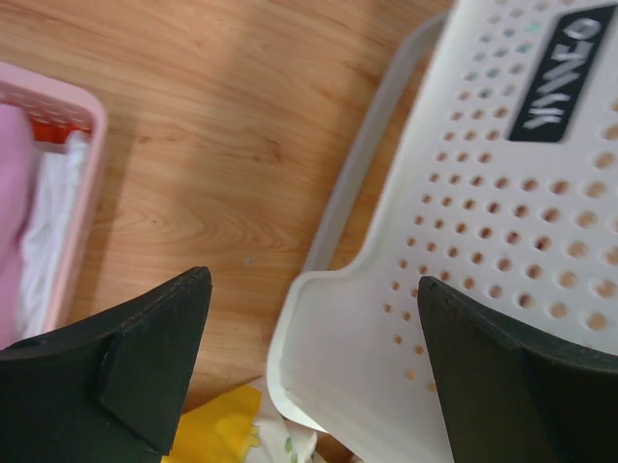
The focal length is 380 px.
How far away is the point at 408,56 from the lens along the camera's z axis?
0.401m

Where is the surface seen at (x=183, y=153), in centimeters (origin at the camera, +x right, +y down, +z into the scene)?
(-11.4, -7.0, 32.6)

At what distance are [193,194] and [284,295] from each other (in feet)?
0.406

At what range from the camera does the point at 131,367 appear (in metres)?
0.087

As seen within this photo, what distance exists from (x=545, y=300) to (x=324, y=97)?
304 millimetres

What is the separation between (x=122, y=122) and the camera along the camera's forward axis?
1.015 ft

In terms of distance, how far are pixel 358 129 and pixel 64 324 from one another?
307 millimetres

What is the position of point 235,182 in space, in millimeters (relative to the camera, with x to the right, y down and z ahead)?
(-72, -47, 342)

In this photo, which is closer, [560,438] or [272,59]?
[560,438]

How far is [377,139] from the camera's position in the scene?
0.393 meters

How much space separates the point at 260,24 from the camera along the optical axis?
35.0cm

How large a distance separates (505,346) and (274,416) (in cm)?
27.3

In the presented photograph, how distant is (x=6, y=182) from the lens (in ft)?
0.655

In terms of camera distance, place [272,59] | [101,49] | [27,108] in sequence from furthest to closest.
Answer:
1. [272,59]
2. [101,49]
3. [27,108]

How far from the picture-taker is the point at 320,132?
371 mm

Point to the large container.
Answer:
[503, 213]

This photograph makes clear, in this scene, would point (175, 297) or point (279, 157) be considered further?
point (279, 157)

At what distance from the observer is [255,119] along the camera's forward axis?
0.349m
